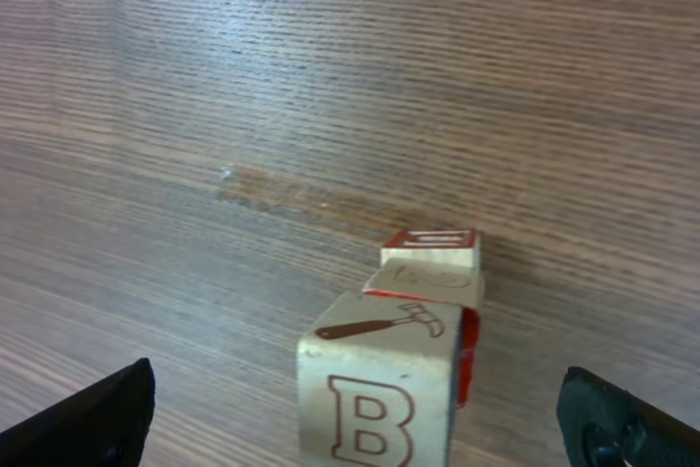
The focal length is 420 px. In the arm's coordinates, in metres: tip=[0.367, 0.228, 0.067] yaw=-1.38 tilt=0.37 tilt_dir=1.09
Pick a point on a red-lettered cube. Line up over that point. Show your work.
Red-lettered cube: pixel (432, 239)
Where the gripper would land: (355, 386)
Offset right in the picture ≈ 0.009 m
Offset up in the picture ≈ 0.022 m
Picture right, in the arm's axes = (cos(yaw), sin(yaw)) = (cos(-1.38), sin(-1.38)) = (0.190, -0.982)
Picture up, in the arm's axes = (-sin(yaw), cos(yaw)) = (0.982, 0.190)
Move = offset right · picture right + offset up · picture up = 0.009 · (0.190, -0.982) + 0.022 · (0.982, 0.190) = (0.023, -0.005) m
Goal = tip + move = (0.367, 0.228) + (0.023, -0.005) = (0.390, 0.223) m
Length of the move = √(0.023² + (-0.005)²) = 0.024 m
Lined up already (within 0.02 m)? 0.024 ≥ 0.02, so no
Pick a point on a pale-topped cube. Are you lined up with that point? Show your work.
Pale-topped cube: pixel (425, 280)
Where the gripper would land: (355, 386)
Offset right in the picture ≈ 0.011 m
Offset up in the picture ≈ 0.017 m
Picture right, in the arm's axes = (cos(yaw), sin(yaw)) = (cos(-1.38), sin(-1.38)) = (0.190, -0.982)
Picture up, in the arm's axes = (-sin(yaw), cos(yaw)) = (0.982, 0.190)
Move = offset right · picture right + offset up · picture up = 0.011 · (0.190, -0.982) + 0.017 · (0.982, 0.190) = (0.019, -0.008) m
Goal = tip + move = (0.367, 0.228) + (0.019, -0.008) = (0.386, 0.220) m
Length of the move = √(0.019² + (-0.008)²) = 0.021 m
Lined up (within 0.02 m)? 0.021 ≥ 0.02, so no
